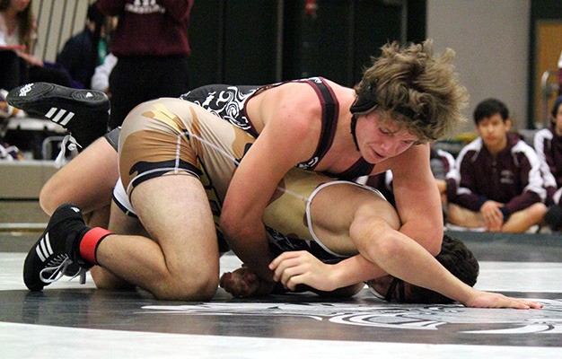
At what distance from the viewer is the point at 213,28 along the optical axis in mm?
14488

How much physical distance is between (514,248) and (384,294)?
384 centimetres

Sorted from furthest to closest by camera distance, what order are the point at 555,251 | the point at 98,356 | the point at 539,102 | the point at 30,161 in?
the point at 539,102 → the point at 30,161 → the point at 555,251 → the point at 98,356

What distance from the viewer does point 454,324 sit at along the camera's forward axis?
133 inches

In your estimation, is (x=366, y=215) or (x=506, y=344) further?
(x=366, y=215)

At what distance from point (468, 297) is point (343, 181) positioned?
0.47m

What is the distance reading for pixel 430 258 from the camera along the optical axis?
153 inches

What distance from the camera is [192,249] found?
4119 millimetres

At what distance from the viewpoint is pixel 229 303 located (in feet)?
13.3

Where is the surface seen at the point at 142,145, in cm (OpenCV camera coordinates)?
(-34, -8, 435)

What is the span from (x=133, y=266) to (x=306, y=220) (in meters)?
0.42

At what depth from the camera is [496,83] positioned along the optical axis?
18.9 metres

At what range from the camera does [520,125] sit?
19.2 m

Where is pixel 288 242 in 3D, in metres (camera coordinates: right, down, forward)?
(0.02, 0.15, 4.32)

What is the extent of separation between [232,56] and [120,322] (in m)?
11.5

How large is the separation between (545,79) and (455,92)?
9821 millimetres

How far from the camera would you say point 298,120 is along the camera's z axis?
3.97 meters

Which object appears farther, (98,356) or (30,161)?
(30,161)

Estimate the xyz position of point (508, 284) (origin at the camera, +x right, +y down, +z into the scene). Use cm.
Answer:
(67, 31, 524)

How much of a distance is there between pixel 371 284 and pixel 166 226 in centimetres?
56

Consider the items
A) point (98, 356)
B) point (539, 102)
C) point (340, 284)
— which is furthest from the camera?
point (539, 102)

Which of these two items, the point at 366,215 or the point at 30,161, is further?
the point at 30,161

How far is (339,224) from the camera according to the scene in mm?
4175
